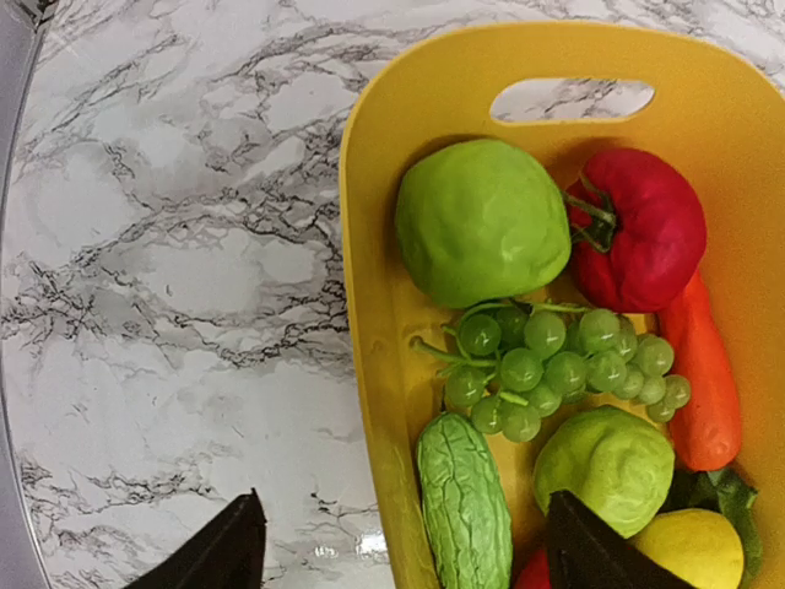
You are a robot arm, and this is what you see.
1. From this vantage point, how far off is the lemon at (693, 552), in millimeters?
146 mm
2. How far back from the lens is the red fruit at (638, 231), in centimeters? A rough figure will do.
16 cm
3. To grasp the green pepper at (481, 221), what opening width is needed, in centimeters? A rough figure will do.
7 cm
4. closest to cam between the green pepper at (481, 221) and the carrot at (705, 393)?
The green pepper
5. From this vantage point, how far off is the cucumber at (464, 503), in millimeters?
171 mm
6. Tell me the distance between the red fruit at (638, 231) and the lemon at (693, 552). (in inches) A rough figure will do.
6 in
